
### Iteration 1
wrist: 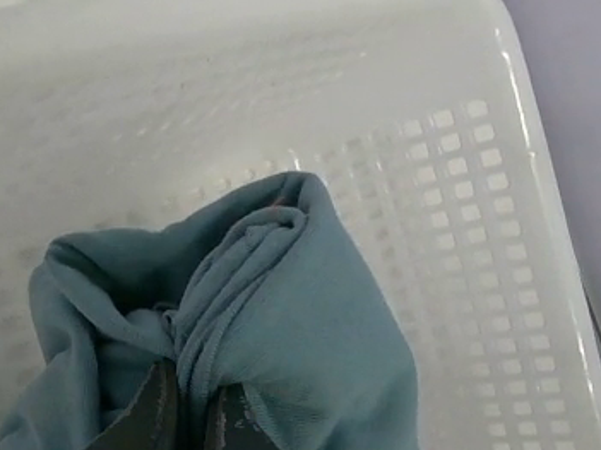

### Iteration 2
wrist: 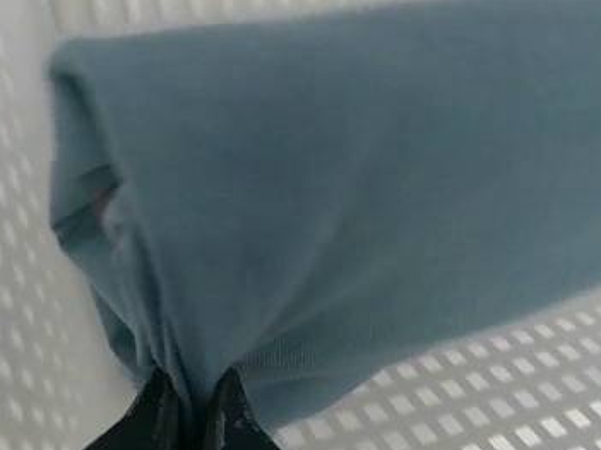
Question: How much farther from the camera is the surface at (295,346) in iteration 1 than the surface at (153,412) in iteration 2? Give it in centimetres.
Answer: 2.7

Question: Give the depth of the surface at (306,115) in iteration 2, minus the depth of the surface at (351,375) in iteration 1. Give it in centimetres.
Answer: 2.7

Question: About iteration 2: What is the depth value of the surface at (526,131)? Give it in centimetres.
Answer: 19.9

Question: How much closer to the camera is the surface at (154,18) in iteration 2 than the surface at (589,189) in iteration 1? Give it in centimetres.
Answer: 38.4

